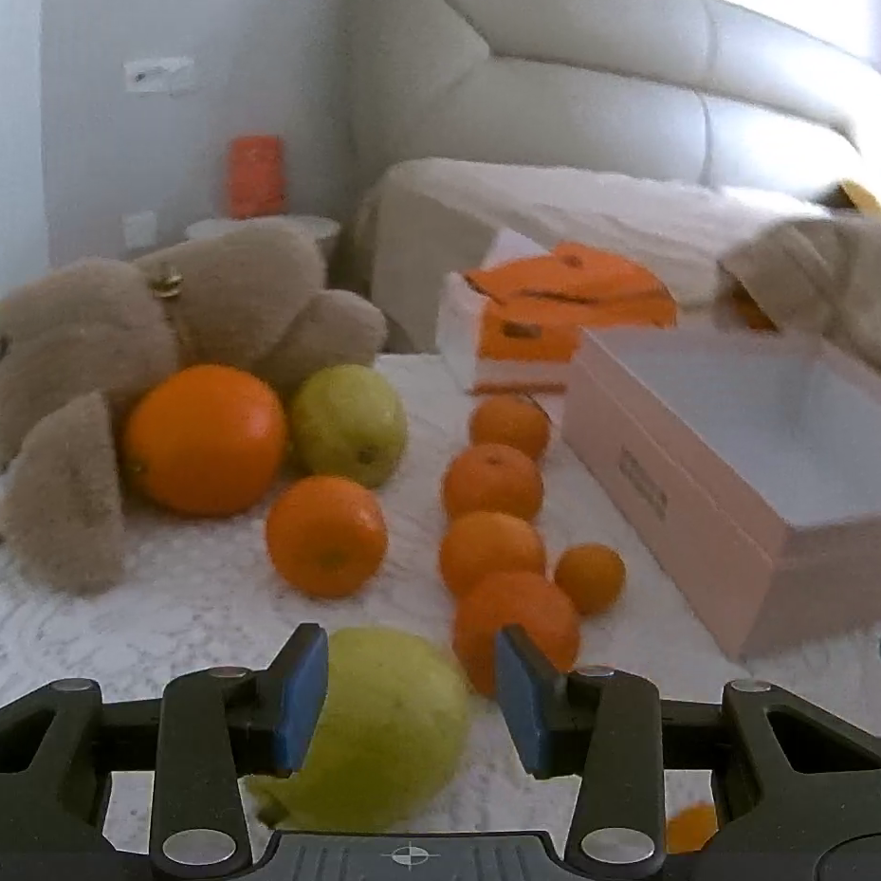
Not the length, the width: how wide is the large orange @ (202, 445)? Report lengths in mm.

72

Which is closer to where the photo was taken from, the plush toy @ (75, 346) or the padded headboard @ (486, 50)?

plush toy

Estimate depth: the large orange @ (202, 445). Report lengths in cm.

30.0

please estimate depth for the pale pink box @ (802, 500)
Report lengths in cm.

37.3

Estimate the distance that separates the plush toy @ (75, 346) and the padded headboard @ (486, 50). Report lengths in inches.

57.6

